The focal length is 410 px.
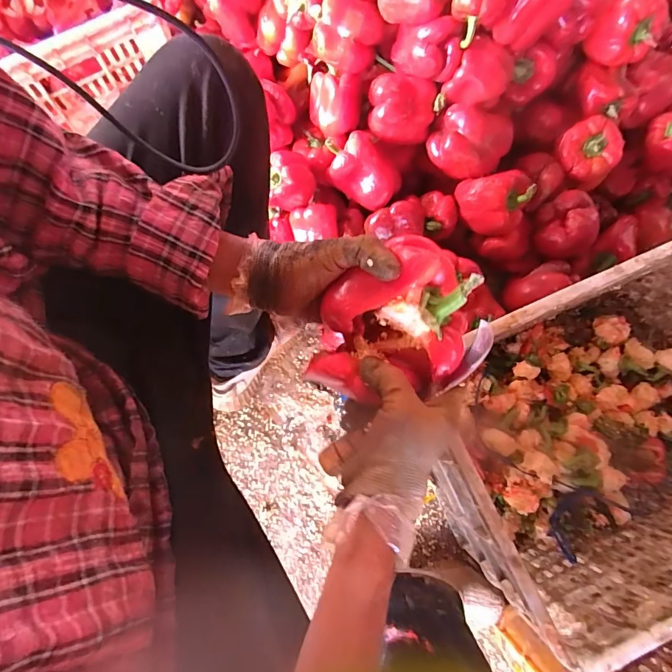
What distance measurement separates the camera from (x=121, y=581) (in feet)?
0.700

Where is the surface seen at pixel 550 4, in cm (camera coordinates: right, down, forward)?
(28.2, -43.6, 54.0)

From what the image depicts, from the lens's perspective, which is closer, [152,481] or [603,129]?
[152,481]

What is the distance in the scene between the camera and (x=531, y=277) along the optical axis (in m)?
0.694

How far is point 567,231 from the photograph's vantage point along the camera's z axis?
642mm

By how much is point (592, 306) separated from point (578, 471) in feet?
1.034

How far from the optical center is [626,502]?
2.056ft

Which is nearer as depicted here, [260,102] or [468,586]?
[260,102]

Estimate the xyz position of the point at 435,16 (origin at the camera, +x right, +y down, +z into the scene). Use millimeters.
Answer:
(138, -442, 569)

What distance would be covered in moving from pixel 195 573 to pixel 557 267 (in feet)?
2.187

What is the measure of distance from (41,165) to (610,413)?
2.619 feet

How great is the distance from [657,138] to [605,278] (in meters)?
0.417

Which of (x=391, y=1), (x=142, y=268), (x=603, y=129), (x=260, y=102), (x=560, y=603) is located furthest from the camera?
(x=603, y=129)

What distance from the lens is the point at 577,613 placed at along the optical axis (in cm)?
47.7

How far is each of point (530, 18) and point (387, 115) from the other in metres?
0.216

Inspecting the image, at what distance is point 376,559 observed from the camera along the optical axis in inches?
10.17

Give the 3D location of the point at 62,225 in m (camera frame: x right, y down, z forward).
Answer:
(-0.199, -0.080, 0.298)

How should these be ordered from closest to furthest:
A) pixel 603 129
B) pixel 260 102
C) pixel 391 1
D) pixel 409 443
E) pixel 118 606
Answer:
pixel 118 606 → pixel 409 443 → pixel 260 102 → pixel 391 1 → pixel 603 129

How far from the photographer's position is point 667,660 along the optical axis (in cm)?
43.6

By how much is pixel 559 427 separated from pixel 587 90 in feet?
1.795

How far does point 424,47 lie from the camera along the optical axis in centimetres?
59.0

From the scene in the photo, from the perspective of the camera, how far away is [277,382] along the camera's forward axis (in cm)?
76.7

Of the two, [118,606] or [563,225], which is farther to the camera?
[563,225]
